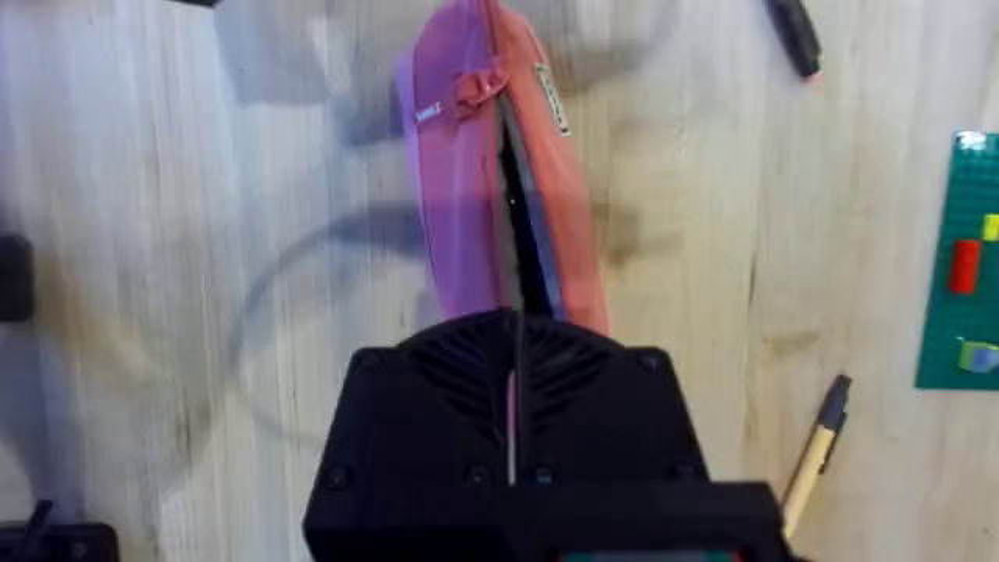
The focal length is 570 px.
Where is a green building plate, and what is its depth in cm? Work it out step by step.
Pixel: (942, 336)
Edge pixels: (957, 136), (957, 389)
Size in pixels = 389 − 136 = 253 px
Physical size ≈ 16.0 cm
Depth = focal length × physical size / size in pixels = 570 × 16.0 / 253 = 36.0 cm
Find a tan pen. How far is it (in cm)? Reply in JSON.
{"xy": [818, 453], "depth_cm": 35.8}
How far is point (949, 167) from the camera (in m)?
0.346
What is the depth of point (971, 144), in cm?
34.3
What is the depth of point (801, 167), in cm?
33.8
